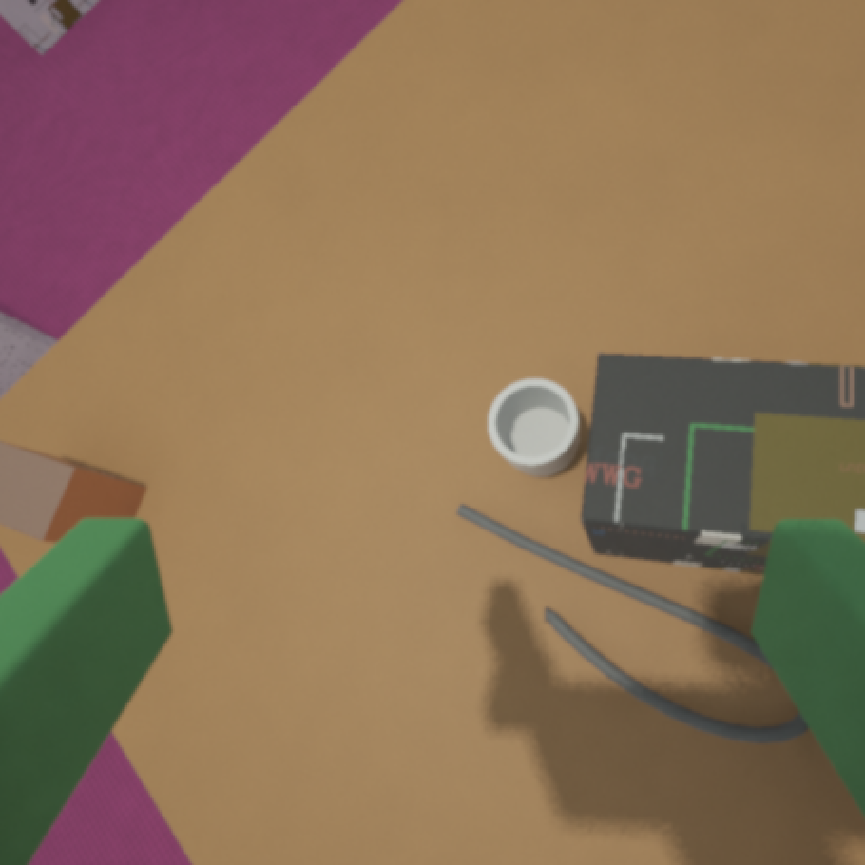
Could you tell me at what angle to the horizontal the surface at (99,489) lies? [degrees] 90
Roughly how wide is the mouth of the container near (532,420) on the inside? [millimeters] 34
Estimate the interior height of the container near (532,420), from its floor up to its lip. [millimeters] 30
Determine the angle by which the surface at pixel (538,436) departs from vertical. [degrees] 90
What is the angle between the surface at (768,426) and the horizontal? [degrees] 0
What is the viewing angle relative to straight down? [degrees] 23
